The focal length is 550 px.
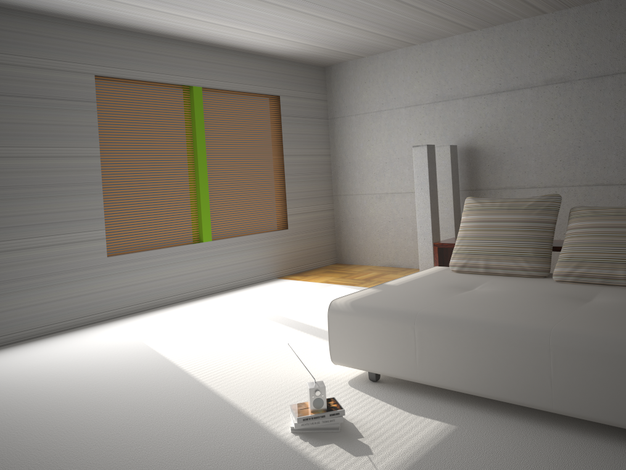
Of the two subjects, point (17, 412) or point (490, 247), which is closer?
point (17, 412)

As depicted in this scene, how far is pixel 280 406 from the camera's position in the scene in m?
3.35

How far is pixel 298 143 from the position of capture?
8.05m

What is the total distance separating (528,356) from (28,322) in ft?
14.8

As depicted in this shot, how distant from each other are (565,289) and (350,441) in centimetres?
180

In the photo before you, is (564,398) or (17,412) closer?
(564,398)

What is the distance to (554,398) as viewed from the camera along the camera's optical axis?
2.80 m

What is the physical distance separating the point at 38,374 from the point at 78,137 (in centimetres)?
246

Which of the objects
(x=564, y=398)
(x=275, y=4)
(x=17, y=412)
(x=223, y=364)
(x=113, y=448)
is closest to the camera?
(x=564, y=398)

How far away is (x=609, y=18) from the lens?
19.2 feet

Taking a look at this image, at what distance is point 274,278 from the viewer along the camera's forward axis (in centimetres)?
773

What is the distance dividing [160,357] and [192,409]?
119cm

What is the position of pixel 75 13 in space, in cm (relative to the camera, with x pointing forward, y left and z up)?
(527, 236, 219)

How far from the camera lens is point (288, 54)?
24.7ft

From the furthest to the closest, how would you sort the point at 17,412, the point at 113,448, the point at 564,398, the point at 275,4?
1. the point at 275,4
2. the point at 17,412
3. the point at 113,448
4. the point at 564,398

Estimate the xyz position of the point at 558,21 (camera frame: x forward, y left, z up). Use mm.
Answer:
(6186, -2866, 2490)

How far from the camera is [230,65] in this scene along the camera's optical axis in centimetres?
702

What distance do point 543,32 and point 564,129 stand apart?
1.18 m

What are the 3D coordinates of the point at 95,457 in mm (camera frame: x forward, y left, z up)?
(2876, 1106, -1128)

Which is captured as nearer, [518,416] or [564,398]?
[564,398]

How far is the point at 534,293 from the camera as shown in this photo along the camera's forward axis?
3.59 metres

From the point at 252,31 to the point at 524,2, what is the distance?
3.07 meters

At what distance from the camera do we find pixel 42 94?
5252 millimetres
